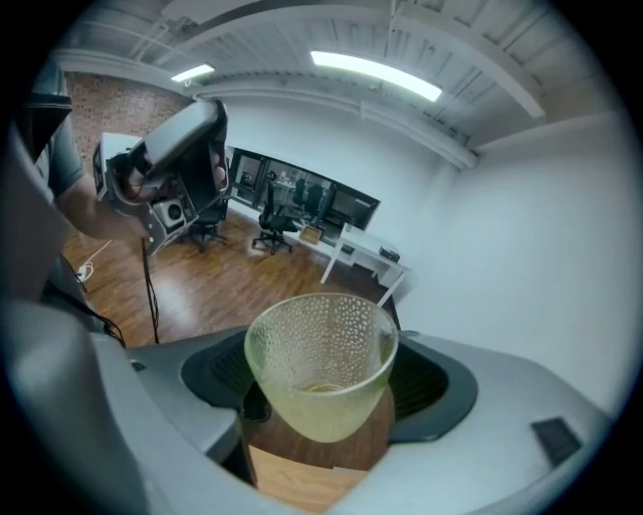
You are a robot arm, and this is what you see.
I'm trying to tell which is farther from the camera, point column 310, row 150 or point column 397, row 156. point column 310, row 150
If I'm looking through this camera, how far away is point column 237, row 175? I need it in m. Just the number. 3.16
Depth reading at point column 380, row 288? I need it in m. Just the number. 2.49
Tell me the distance between the camera and point column 274, row 120. I need it in m. Just the number. 2.30
In this picture, how far from the camera is point column 383, row 301? I need it in m. Just the number. 1.93
For this image, determine the depth of point column 418, row 207. I need it in m. Just the number. 2.21
How far off is point column 274, row 120 from point column 418, row 207? I need it in m. Just the number. 3.06
